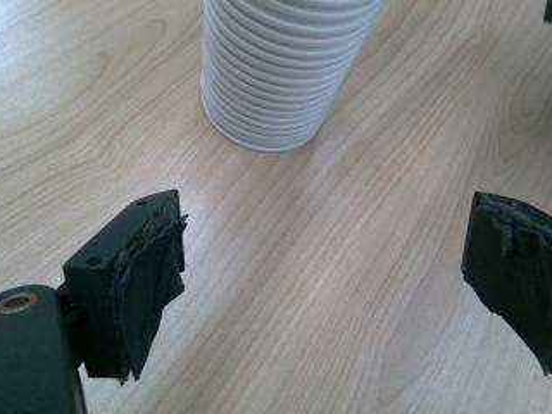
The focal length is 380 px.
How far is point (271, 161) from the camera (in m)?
0.20
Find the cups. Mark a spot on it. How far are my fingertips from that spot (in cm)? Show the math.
Where the fingertips would meet: pixel (318, 232), depth: about 11.4 cm
Cups: pixel (280, 78), depth: about 15.7 cm
Forward = object depth - fingertip depth = 15.7 - 11.4 = 4.3 cm
Right of the fingertips: about -1.2 cm
Down from the fingertips: about -6.2 cm
Total distance = sqrt(forward^2 + right^2 + down^2) = sqrt(4.3^2 + (-1.2)^2 + (-6.2)^2) = 7.6 cm
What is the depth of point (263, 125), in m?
0.19
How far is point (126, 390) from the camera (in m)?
0.15
